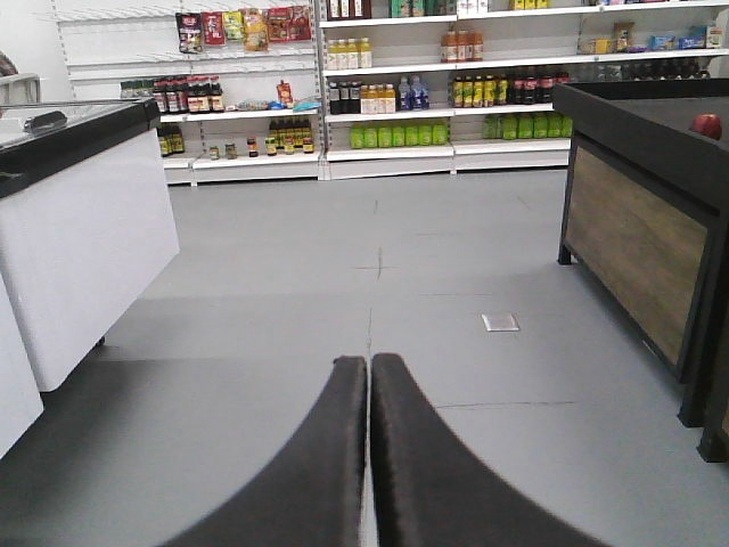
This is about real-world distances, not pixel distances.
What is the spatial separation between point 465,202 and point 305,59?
1.663 metres

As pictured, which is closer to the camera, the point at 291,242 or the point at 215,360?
the point at 215,360

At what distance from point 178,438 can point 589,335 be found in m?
1.341

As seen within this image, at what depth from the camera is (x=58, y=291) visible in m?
1.198

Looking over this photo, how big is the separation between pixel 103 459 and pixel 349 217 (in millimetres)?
1979

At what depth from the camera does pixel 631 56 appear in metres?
3.701

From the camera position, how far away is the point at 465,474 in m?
0.075

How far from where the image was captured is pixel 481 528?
6.1cm

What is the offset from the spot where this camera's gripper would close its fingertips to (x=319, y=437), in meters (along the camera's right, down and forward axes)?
(-0.005, -0.009, -0.055)

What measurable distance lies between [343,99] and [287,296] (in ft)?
7.120

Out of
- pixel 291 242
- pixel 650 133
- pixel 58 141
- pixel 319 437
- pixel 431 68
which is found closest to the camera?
pixel 319 437

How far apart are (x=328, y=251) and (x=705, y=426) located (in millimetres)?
1710

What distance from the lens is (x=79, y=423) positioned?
5.148ft

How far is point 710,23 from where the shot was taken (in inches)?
153.94

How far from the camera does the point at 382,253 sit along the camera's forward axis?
262.5cm

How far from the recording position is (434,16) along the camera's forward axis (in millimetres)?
3695

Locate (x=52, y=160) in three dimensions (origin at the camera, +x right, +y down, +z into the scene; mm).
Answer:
(-632, -198, 1178)

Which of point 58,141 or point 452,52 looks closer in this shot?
point 58,141

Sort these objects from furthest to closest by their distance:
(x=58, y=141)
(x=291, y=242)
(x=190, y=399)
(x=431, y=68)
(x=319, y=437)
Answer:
(x=431, y=68), (x=291, y=242), (x=190, y=399), (x=58, y=141), (x=319, y=437)

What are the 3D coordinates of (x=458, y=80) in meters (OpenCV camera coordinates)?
(0.689, -1.229, 3.956)

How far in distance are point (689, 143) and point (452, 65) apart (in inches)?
108.55

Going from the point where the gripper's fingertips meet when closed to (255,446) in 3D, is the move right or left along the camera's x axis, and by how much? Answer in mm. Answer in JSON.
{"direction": "left", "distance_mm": 264}

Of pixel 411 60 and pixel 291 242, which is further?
pixel 411 60

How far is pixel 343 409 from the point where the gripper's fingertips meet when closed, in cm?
4.9

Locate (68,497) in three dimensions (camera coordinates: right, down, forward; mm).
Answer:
(-688, 573, 1354)

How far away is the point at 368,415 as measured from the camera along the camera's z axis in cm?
7.5

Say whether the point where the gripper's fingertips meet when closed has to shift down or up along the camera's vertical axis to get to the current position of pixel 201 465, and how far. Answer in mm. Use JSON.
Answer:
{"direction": "down", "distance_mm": 481}
